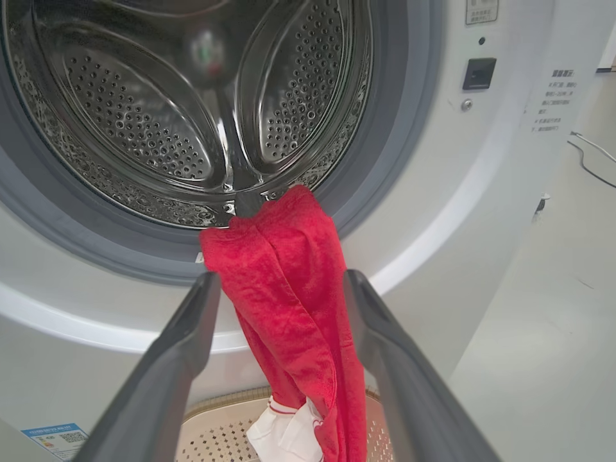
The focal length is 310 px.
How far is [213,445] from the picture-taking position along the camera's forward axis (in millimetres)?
275

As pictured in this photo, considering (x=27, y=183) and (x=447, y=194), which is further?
(x=447, y=194)

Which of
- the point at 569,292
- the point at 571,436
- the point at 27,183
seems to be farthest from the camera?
the point at 569,292

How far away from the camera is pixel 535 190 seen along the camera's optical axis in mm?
267

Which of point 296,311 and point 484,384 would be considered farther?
point 484,384

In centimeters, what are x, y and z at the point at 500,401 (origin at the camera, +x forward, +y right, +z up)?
(44.9, 27.0, -23.9)

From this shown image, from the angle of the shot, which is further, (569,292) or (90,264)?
(569,292)

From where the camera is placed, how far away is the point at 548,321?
0.621 m

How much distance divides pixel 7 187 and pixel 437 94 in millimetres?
285

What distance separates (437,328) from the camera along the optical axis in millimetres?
337

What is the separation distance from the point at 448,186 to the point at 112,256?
0.267 m

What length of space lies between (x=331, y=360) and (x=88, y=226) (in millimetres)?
196

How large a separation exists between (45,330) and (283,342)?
0.193 m

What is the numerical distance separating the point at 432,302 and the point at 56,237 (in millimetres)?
322

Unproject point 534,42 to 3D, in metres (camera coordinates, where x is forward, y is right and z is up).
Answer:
(0.209, 0.141, 0.118)

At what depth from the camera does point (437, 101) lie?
0.729 feet

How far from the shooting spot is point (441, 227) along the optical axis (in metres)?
0.274

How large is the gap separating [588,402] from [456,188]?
1.591ft

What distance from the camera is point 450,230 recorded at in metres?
0.271

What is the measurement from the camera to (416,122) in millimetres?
225

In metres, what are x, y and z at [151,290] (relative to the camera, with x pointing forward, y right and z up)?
(0.248, -0.130, -0.049)

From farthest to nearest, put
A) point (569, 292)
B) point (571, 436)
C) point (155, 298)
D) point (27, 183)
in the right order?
point (569, 292)
point (571, 436)
point (155, 298)
point (27, 183)

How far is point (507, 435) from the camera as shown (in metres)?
0.409
